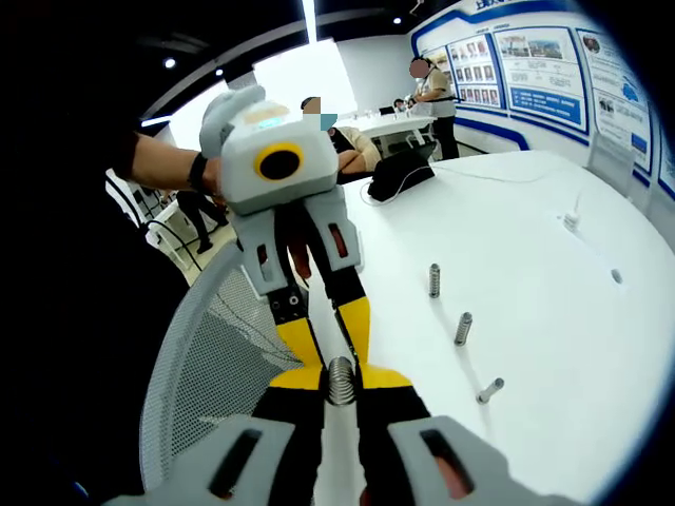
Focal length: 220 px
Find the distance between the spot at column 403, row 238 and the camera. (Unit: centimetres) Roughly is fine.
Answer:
43 cm
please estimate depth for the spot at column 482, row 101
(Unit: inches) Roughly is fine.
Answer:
78 in
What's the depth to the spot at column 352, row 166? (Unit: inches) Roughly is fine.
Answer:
42 in
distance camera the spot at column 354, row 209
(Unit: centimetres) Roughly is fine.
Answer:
59 cm
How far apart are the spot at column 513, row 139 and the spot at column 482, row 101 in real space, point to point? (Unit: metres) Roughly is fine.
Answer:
0.73 m
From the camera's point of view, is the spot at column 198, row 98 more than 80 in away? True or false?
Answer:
True
